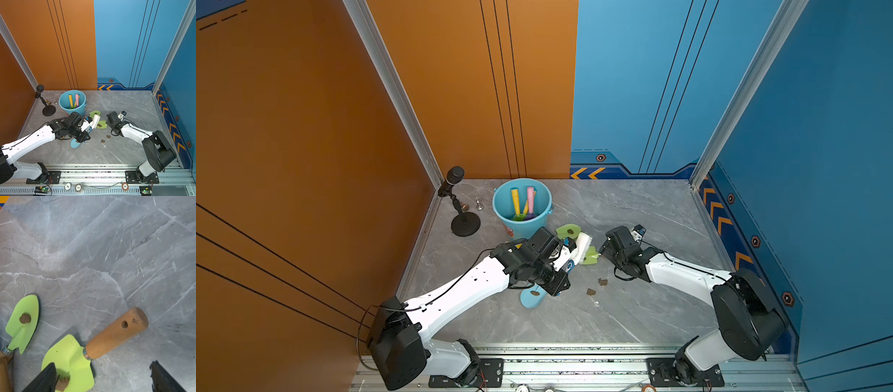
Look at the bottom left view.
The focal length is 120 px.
Would the gripper have to move left or right to meet the wide green trowel at pixel <69, 351>?
Answer:
I'm going with left.
If the end effector travels 3 centimetres straight along where it's pointed, does it stop short of the wide green trowel at pixel <69, 351>? Return a boolean.
Answer:
True
